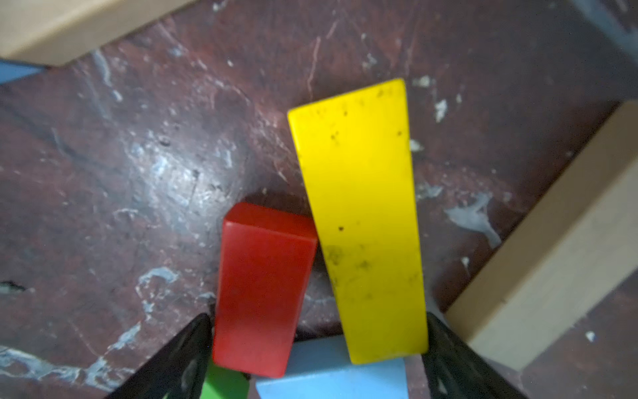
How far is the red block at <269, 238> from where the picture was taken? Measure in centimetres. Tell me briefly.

Looks like 6.6 centimeters.

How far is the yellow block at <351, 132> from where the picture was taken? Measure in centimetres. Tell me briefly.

Looks like 5.8 centimeters.

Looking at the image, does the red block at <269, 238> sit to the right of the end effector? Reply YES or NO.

NO

